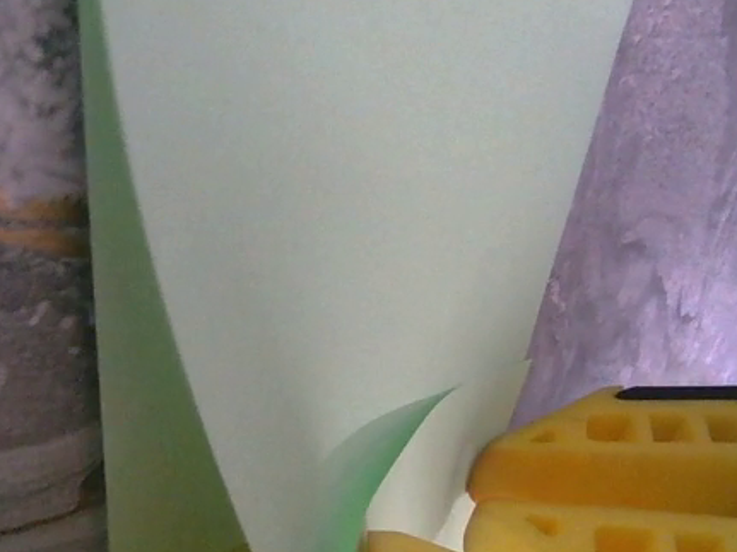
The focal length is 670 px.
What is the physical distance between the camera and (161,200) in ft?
0.204

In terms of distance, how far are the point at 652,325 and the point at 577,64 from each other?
0.132 metres

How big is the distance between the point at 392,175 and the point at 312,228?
0.015 metres

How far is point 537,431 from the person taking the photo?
0.484 feet

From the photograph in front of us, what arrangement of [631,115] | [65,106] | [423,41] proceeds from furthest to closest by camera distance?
[631,115]
[423,41]
[65,106]

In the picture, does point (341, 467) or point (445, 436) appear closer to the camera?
point (341, 467)

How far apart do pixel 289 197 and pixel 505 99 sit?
4.6 cm

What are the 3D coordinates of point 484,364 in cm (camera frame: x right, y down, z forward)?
(2.3, 1.7, 13.2)

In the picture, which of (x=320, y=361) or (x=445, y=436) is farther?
(x=445, y=436)

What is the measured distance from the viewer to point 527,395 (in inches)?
6.29

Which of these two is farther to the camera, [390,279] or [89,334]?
[390,279]

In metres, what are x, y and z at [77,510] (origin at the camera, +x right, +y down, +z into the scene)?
(-0.031, 0.025, 0.068)

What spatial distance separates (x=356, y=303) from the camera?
0.092m

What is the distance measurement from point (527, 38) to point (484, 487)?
91 millimetres

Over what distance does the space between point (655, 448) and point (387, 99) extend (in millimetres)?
96

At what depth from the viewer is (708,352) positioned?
324 mm

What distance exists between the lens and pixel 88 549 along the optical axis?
70 mm

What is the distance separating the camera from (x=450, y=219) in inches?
4.11

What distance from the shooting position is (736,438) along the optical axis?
5.66 inches

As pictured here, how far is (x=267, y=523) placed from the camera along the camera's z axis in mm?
83

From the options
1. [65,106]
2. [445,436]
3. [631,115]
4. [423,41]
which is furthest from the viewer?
[631,115]

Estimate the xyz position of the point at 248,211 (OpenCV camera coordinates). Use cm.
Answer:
(-1.3, -0.7, 7.1)

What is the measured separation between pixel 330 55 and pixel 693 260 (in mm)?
199
